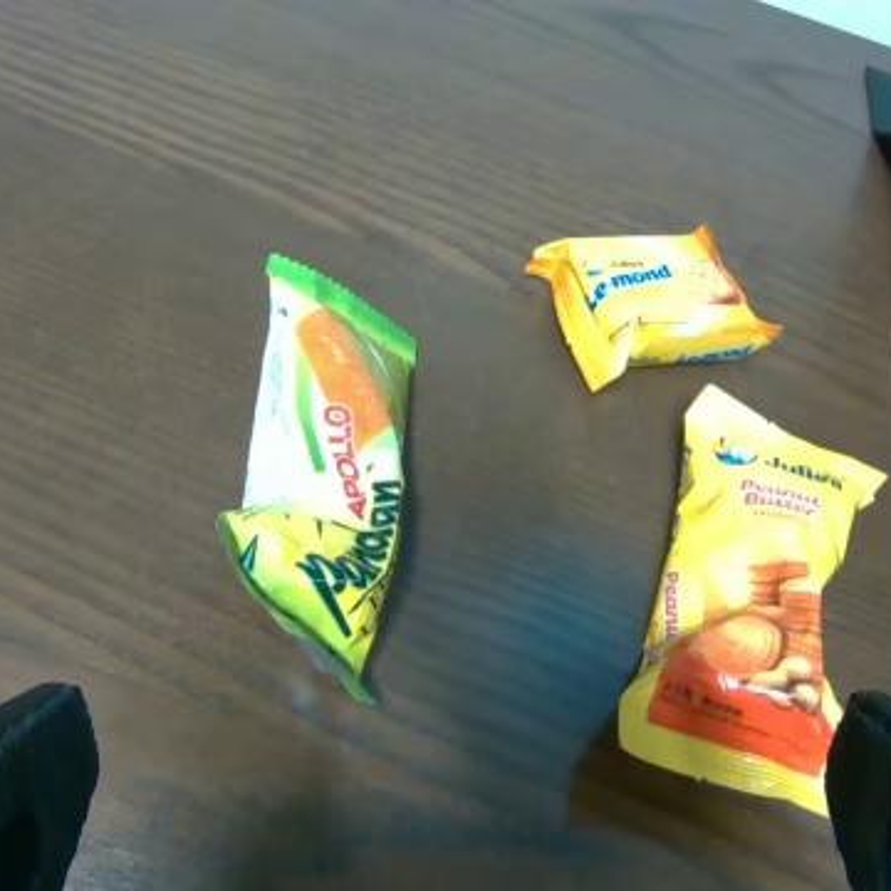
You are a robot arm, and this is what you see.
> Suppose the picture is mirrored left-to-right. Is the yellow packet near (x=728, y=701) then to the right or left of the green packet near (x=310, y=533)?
Left
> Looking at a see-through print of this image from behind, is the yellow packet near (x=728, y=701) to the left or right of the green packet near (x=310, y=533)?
Left
